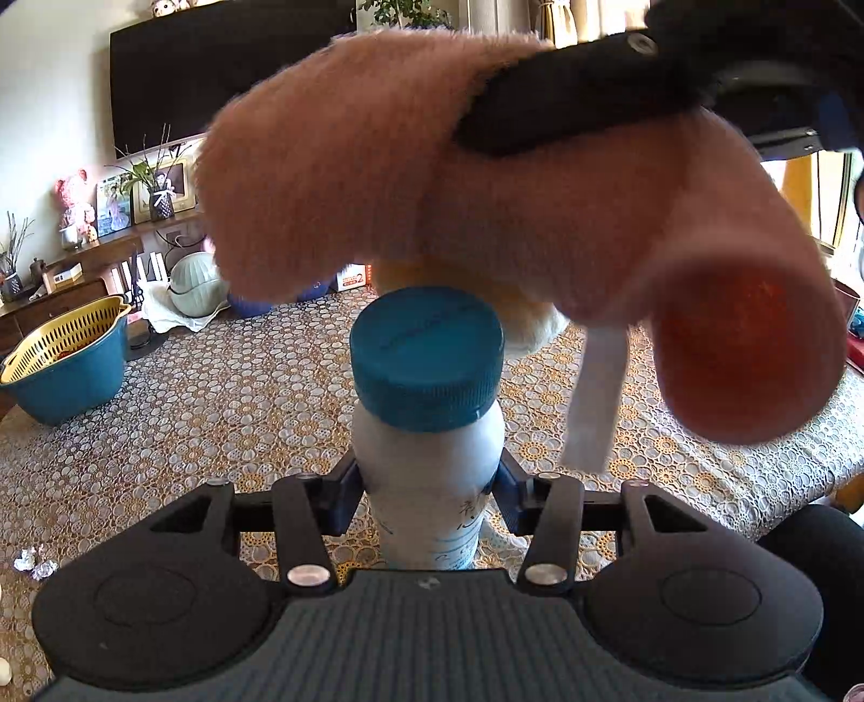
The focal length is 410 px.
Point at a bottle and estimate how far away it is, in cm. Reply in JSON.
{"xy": [427, 349], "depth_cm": 8.4}
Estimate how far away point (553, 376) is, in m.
0.35
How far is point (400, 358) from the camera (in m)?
0.08
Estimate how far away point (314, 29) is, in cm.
129.5
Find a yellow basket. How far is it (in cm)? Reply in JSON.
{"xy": [100, 318], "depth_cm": 37.7}
